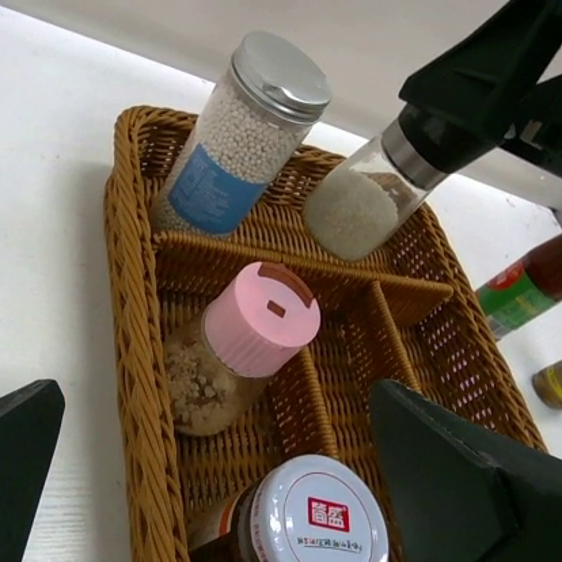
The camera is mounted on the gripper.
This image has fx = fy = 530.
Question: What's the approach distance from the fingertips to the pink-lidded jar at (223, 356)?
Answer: 70mm

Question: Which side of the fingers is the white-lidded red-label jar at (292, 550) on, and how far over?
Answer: right: 28mm

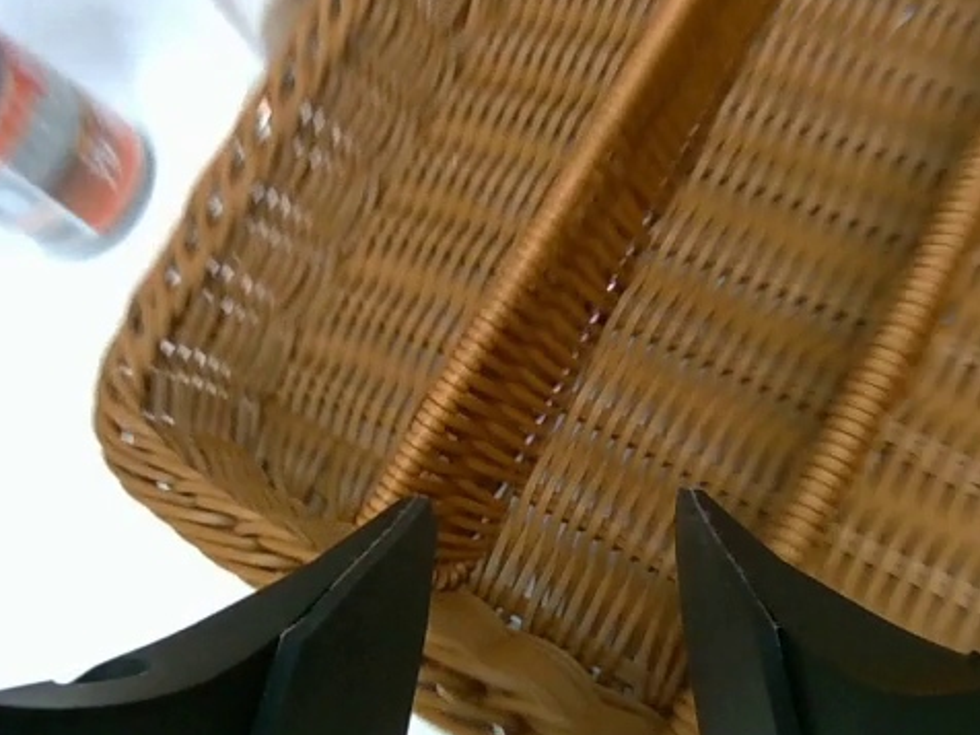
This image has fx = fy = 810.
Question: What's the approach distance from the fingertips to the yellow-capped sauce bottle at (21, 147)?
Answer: 161mm

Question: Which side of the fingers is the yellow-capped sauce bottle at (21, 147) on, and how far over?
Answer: left: 182mm

